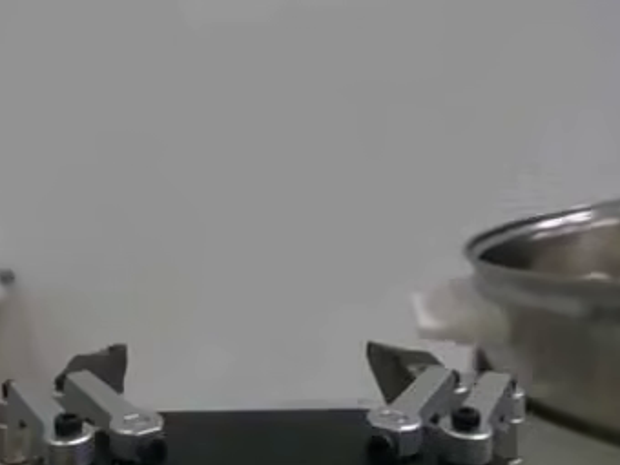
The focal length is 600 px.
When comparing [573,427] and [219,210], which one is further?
[219,210]

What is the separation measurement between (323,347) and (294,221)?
153mm

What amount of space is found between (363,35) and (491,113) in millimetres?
164

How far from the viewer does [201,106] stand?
691mm

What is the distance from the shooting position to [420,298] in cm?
38.9

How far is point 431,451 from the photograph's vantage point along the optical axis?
163mm

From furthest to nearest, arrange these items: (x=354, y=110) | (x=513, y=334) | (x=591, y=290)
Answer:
1. (x=354, y=110)
2. (x=513, y=334)
3. (x=591, y=290)

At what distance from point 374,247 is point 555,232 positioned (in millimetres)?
264

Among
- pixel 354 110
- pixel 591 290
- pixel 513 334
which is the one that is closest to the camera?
pixel 591 290

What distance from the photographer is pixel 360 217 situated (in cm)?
70.9

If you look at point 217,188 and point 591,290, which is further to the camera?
point 217,188

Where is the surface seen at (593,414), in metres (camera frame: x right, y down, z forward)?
(0.125, 0.082, 0.296)

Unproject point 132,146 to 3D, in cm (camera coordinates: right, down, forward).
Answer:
(-21.3, -10.3, 69.6)

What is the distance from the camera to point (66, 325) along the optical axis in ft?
2.370

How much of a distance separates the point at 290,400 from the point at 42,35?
532mm

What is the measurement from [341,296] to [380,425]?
0.558 m

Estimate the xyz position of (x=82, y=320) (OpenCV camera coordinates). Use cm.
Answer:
(-28.4, 11.0, 72.2)

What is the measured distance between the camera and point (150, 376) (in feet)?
2.399

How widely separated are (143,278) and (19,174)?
7.96 inches

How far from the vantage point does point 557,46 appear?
685 mm

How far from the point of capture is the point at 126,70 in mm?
684

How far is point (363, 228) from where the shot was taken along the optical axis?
0.710 meters

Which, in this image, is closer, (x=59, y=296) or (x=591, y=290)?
(x=591, y=290)
